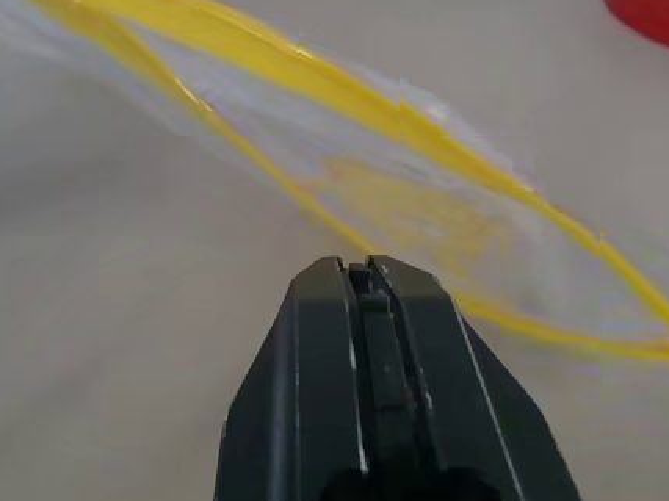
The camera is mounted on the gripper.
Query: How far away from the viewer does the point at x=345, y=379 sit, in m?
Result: Maybe 0.065 m.
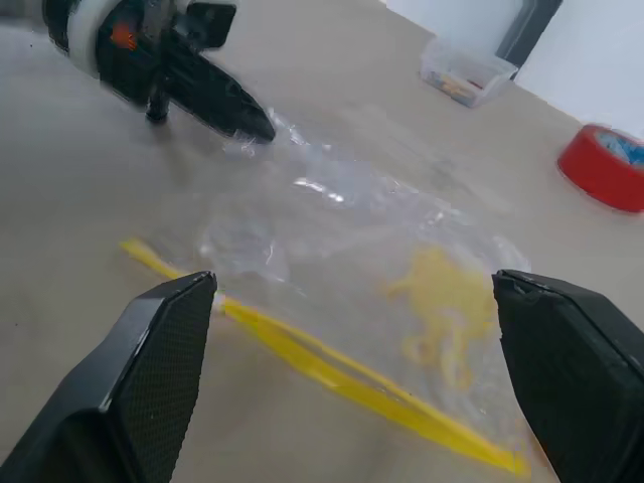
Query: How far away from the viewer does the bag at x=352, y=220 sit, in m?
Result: Maybe 0.272 m.
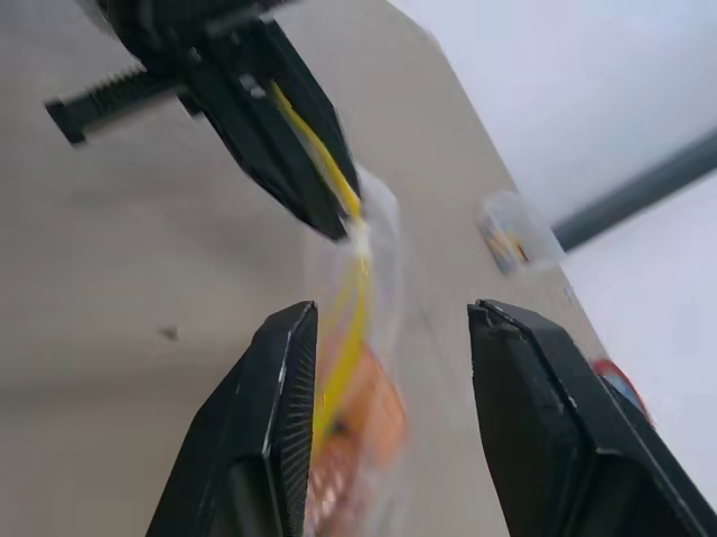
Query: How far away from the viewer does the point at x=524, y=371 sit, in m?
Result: Maybe 0.068 m.
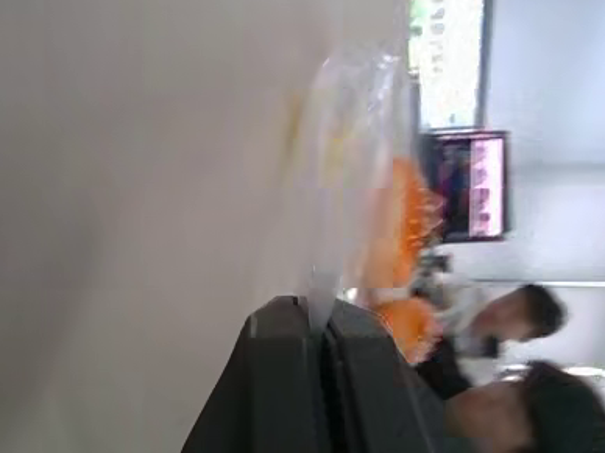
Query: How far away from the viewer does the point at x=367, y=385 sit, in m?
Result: Maybe 0.069 m.
